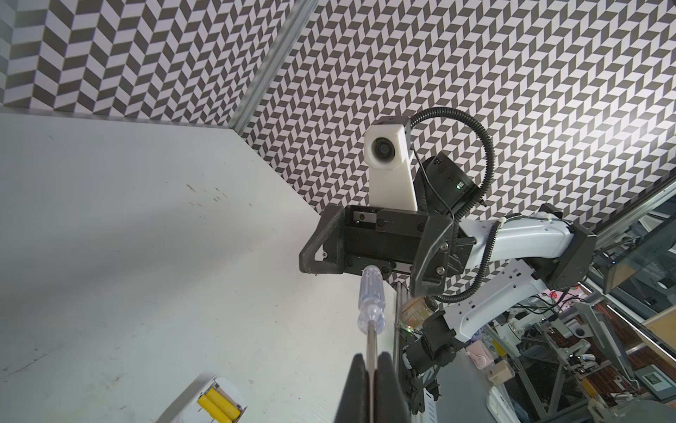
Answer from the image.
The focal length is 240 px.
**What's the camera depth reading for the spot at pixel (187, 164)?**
Approx. 480 millimetres.

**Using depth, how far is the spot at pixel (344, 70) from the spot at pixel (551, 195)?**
Approx. 697 millimetres.

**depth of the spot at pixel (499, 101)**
Approx. 652 millimetres.

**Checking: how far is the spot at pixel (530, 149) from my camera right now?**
Approx. 679 millimetres.

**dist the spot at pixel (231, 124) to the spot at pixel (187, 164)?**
Approx. 318 millimetres.

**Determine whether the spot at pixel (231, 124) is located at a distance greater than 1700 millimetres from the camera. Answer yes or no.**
No.

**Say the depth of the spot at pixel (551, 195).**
Approx. 712 millimetres.

